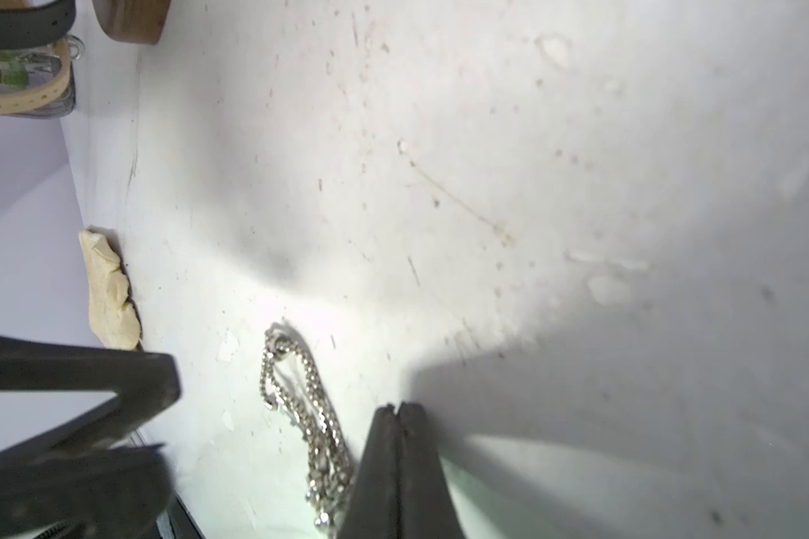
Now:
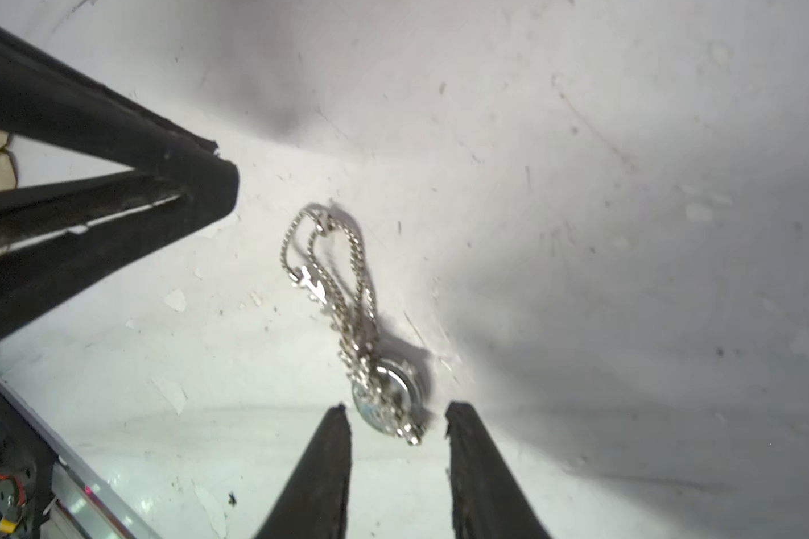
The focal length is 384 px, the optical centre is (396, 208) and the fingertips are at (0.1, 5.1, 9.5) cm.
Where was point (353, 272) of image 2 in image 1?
[309, 396]
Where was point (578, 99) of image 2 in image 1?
[428, 164]
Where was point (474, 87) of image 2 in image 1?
[341, 176]
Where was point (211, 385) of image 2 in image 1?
[265, 503]
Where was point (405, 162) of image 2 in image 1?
[317, 270]
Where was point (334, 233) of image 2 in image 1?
[287, 356]
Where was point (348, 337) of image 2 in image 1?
[325, 466]
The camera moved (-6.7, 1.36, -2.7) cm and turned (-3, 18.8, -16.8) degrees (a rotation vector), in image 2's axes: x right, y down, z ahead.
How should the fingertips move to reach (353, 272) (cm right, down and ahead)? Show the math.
Match in image 1: (309, 396)
Lens distortion: small
With the camera's turn undone = (309, 396) rotated by (3, -18.8, 16.8) degrees = (107, 343)
Disparity in x = 107 - 353 = -246 px
Pixels from centre = 107 - 396 = -289 px
Depth = (focal length * move right - pixels from centre * move ahead) / disparity = (384 * (-6.7) - (-289) * (-2.7)) / (-246) = (-2572.8 - 780.3) / (-246) = -3353.1 / (-246) = 13.6 cm
Right of the camera ~ -1.5 cm
Down from the camera ~ 2.1 cm
From the fingertips = (right, down, depth) - fingertips = (-1.5, 2.1, 13.6) - (0.1, 5.1, 9.5) = (-1.6, -3.0, 4.1) cm
Between the fingers? no
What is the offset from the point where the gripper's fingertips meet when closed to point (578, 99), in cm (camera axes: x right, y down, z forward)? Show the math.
Match in image 1: (428, 164)
Lens distortion: small
With the camera's turn undone = (428, 164) rotated by (3, -18.8, 16.8) degrees = (317, 135)
Disparity in x = 317 - 578 = -261 px
Pixels from centre = 317 - 396 = -79 px
Depth = (focal length * move right - pixels from centre * move ahead) / disparity = (384 * (-6.7) - (-79) * (-2.7)) / (-261) = (-2572.8 - 213.3) / (-261) = -2786.1 / (-261) = 10.7 cm
Right of the camera ~ 5.1 cm
Down from the camera ~ -2.8 cm
From the fingertips = (right, down, depth) - fingertips = (5.1, -2.8, 10.7) - (0.1, 5.1, 9.5) = (5.0, -7.9, 1.2) cm
Between the fingers? no
